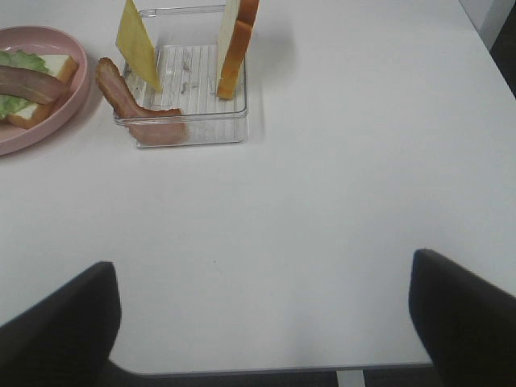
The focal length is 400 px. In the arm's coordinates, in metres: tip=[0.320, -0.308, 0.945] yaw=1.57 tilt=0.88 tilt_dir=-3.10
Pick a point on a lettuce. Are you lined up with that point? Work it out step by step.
Lettuce: pixel (11, 104)
Where the gripper would land if lowered straight down: (263, 359)
Gap right in the picture: about -0.270 m
Gap up in the picture: about 0.257 m
Picture right, in the arm's axes = (cos(yaw), sin(yaw)) = (cos(1.57), sin(1.57)) = (0.001, 1.000)
Picture up, in the arm's axes = (-sin(yaw), cos(yaw)) = (-1.000, 0.001)
Move = gap right * picture right + gap up * picture up = -0.270 * (0.001, 1.000) + 0.257 * (-1.000, 0.001) = (-0.257, -0.270) m
New position = tip + move = (0.320, -0.308) + (-0.257, -0.270) = (0.063, -0.578) m
Distance to move = sqrt((-0.257)^2 + (-0.270)^2) = 0.373 m
Lined up (within 0.02 m)? 0.373 >= 0.02, so no
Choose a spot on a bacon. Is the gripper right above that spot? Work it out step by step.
Bacon: pixel (36, 86)
Where the gripper would land if lowered straight down: (263, 359)
Gap right in the picture: about -0.250 m
Gap up in the picture: about 0.283 m
Picture right, in the arm's axes = (cos(yaw), sin(yaw)) = (cos(1.57), sin(1.57)) = (0.001, 1.000)
Picture up, in the arm's axes = (-sin(yaw), cos(yaw)) = (-1.000, 0.001)
Move = gap right * picture right + gap up * picture up = -0.250 * (0.001, 1.000) + 0.283 * (-1.000, 0.001) = (-0.283, -0.250) m
New position = tip + move = (0.320, -0.308) + (-0.283, -0.250) = (0.037, -0.558) m
Distance to move = sqrt((-0.283)^2 + (-0.250)^2) = 0.378 m
Lined up (within 0.02 m)? 0.378 >= 0.02, so no
